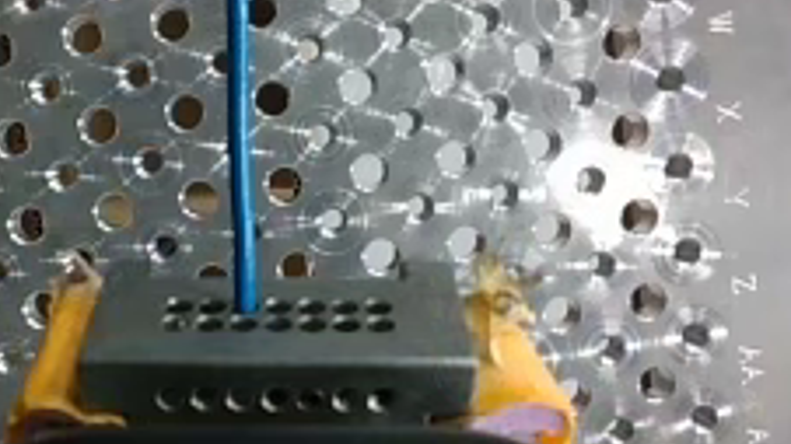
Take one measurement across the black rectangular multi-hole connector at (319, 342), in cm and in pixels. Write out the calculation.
True size ≈ 4.0 cm
Opposite edges: (89, 342), (470, 342)
Size in the image = 470 - 89 = 381 px
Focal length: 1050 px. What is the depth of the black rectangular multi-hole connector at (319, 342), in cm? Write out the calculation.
Depth = focal length · true size / size in the image = 1050 · 4.0 / 381 = 11.0 cm
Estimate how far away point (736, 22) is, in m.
0.238
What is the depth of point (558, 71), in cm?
23.8
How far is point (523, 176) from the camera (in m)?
0.242
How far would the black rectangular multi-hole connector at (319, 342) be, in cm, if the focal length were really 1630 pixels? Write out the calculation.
Depth = focal length · true size / size in the image = 1630 · 4.0 / 381 = 17.1 cm
